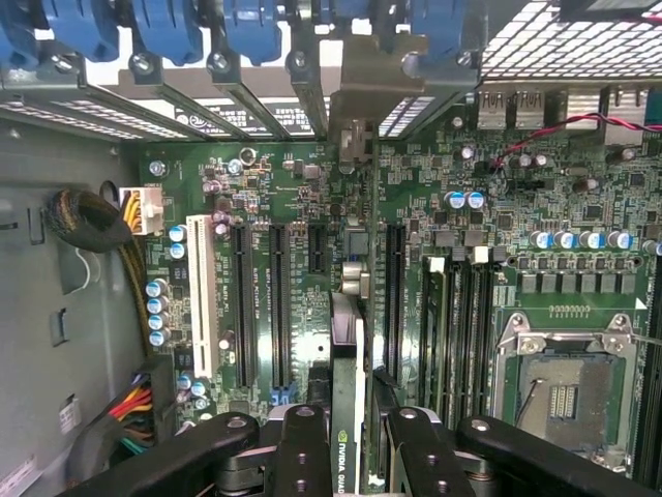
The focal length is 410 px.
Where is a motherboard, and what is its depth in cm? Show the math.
Location: (498, 282)
Edge pixels: (154, 318), (653, 289)
Apparent size = √((653 − 154)² + (318 − 289)²) = 500 px
Physical size ≈ 26.9 cm
Distance from the camera = focal length × physical size ÷ apparent size = 410 × 26.9 ÷ 500 = 22.1 cm
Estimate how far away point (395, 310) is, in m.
0.220
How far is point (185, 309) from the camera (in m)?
0.224
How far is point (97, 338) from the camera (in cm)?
19.3
